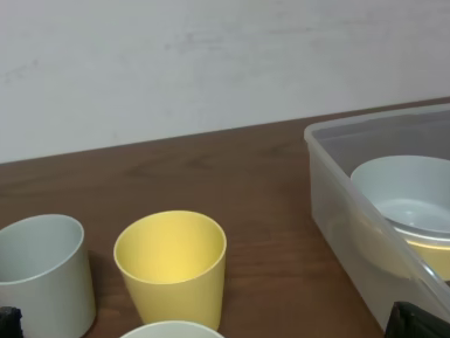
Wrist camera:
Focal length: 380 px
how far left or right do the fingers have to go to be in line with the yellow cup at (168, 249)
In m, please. About 0.022 metres left, I think.
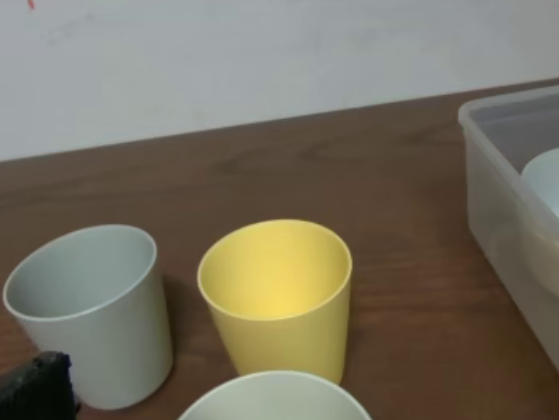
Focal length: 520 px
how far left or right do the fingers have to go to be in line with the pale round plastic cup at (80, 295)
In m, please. About 0.136 metres left, I think.
